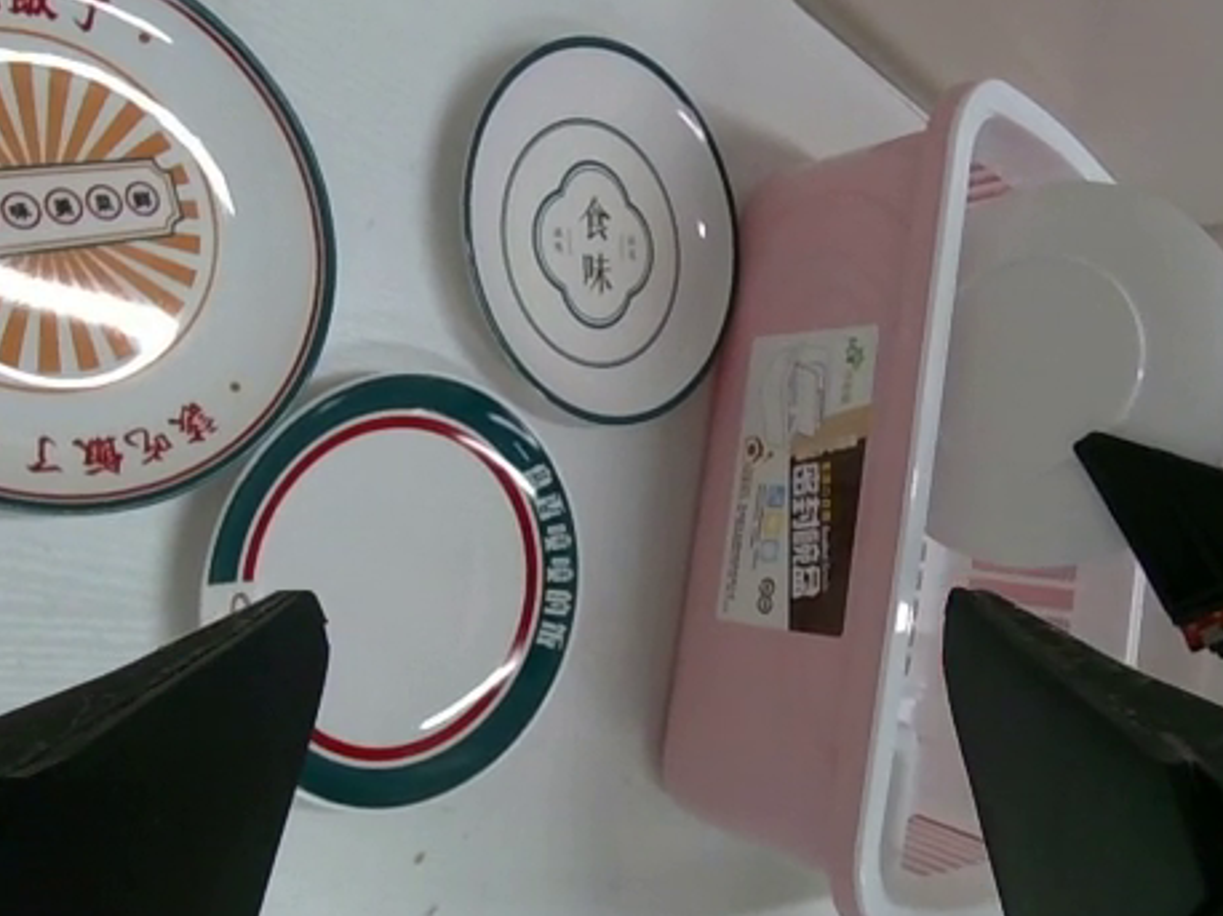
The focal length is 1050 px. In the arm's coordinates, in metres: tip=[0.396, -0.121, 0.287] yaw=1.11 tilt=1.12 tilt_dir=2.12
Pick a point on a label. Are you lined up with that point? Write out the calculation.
Label: pixel (810, 377)
Going straight down, the gripper lands at: (27, 540)
Gap right in the image ~ 0.326 m
Gap up in the image ~ 0.066 m
Image right, in the arm's axes = (cos(yaw), sin(yaw)) = (cos(1.11), sin(1.11)) = (0.445, 0.896)
Image up, in the arm's axes = (-sin(yaw), cos(yaw)) = (-0.896, 0.445)
Move = gap right * image right + gap up * image up = 0.326 * (0.445, 0.896) + 0.066 * (-0.896, 0.445) = (0.086, 0.321) m
Goal = tip + move = (0.396, -0.121) + (0.086, 0.321) = (0.482, 0.200) m
Length of the move = sqrt(0.086**2 + 0.321**2) = 0.332 m
Lined up (within 0.02 m)? 0.332 >= 0.02, so no
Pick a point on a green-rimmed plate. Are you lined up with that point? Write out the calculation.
Green-rimmed plate: pixel (407, 498)
Going straight down, the gripper lands at: (27, 540)
Gap right in the image ~ 0.140 m
Gap up in the image ~ 0.010 m
Image right, in the arm's axes = (cos(yaw), sin(yaw)) = (cos(1.11), sin(1.11)) = (0.445, 0.896)
Image up, in the arm's axes = (-sin(yaw), cos(yaw)) = (-0.896, 0.445)
Move = gap right * image right + gap up * image up = 0.140 * (0.445, 0.896) + 0.010 * (-0.896, 0.445) = (0.053, 0.130) m
Goal = tip + move = (0.396, -0.121) + (0.053, 0.130) = (0.449, 0.009) m
Length of the move = sqrt(0.053**2 + 0.130**2) = 0.140 m
Lined up (within 0.02 m)? 0.140 >= 0.02, so no
